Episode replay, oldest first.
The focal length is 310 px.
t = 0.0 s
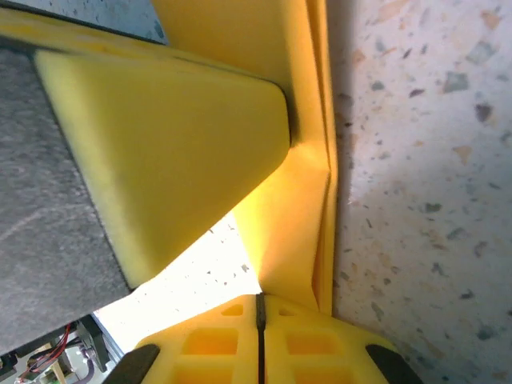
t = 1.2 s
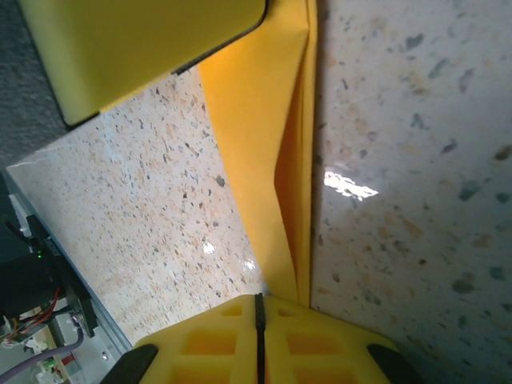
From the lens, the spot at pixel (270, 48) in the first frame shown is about 6 cm away.
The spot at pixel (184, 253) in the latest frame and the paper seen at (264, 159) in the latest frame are 7 cm apart.
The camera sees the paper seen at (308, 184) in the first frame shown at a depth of 7 cm.
